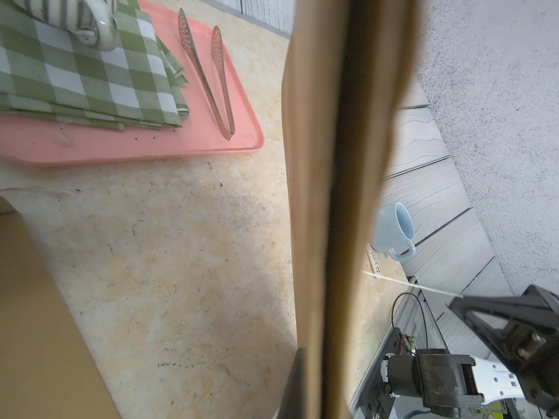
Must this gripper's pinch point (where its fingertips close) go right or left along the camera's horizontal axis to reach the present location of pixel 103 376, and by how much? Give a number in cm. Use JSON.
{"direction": "left", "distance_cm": 15.8}

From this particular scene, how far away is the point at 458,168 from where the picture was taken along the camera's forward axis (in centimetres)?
54.1

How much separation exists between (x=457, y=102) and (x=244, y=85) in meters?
0.485

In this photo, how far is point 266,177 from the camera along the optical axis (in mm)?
407

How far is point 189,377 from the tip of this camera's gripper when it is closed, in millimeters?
210

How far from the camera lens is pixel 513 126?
0.454m

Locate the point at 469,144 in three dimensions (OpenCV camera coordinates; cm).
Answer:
(45.2, -14.6, 51.7)

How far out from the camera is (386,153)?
0.055m

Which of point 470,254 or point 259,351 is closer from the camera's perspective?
point 259,351

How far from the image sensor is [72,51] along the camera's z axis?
0.898 ft

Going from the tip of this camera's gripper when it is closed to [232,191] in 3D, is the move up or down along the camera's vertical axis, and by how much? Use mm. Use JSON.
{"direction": "up", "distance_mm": 79}

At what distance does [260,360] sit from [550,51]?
709mm

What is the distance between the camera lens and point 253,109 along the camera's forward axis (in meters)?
0.447

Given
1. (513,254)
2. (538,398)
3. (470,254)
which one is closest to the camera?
(538,398)

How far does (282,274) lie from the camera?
1.171 feet

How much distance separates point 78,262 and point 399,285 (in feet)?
2.072

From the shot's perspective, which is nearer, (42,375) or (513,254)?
(42,375)

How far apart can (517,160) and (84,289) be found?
0.747 m

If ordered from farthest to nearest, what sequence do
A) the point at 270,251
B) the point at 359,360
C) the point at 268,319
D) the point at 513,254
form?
the point at 513,254 > the point at 359,360 > the point at 270,251 > the point at 268,319

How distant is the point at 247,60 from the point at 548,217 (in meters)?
0.699

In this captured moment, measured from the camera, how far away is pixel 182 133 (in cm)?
33.5

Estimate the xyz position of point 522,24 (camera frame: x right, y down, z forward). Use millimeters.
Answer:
(471, -338, 419)

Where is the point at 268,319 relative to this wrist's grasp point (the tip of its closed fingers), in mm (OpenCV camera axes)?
(-24, 86, 226)

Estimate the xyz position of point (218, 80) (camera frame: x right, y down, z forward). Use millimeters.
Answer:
(-96, -198, 411)

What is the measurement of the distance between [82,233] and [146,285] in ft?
0.228

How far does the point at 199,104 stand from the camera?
0.368 metres

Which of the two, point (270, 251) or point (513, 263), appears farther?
point (513, 263)
